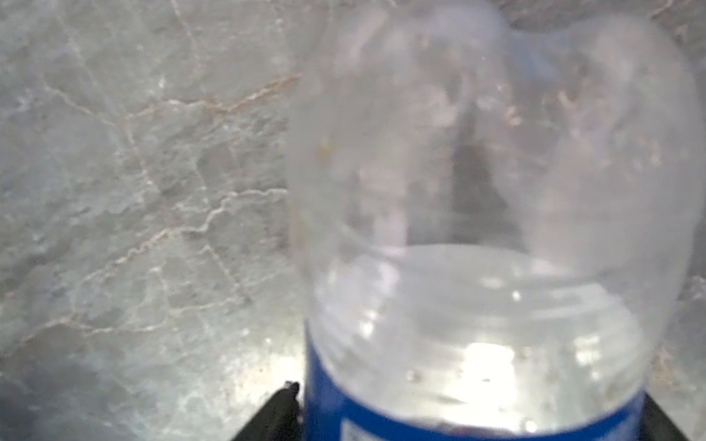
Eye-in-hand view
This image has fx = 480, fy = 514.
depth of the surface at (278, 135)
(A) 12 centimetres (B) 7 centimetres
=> A
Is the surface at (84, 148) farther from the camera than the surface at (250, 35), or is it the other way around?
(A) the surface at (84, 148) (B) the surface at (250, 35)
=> A
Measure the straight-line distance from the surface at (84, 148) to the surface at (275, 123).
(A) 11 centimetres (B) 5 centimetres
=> B
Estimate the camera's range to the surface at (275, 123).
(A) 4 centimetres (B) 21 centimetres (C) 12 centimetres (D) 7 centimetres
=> C
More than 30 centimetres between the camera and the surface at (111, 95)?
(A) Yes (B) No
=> B
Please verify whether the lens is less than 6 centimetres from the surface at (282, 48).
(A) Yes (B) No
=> B
